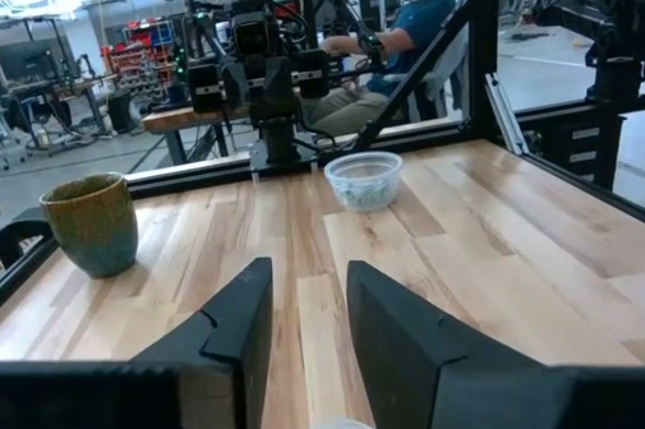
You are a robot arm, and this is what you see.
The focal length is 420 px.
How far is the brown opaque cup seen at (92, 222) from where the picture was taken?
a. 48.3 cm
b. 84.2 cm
a. 48.3 cm

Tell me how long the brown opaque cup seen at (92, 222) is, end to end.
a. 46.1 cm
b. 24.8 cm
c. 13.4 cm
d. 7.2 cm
c. 13.4 cm

